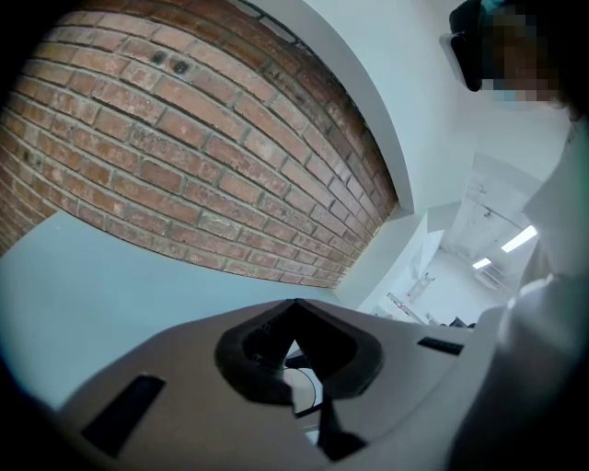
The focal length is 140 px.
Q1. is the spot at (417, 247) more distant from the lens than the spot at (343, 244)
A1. Yes

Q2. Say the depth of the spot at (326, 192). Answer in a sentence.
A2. The camera is separated from the spot at (326, 192) by 46.6 cm.

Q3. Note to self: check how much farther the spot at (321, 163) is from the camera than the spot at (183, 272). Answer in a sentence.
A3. The difference in camera distance, the spot at (321, 163) minus the spot at (183, 272), is 9.4 cm.

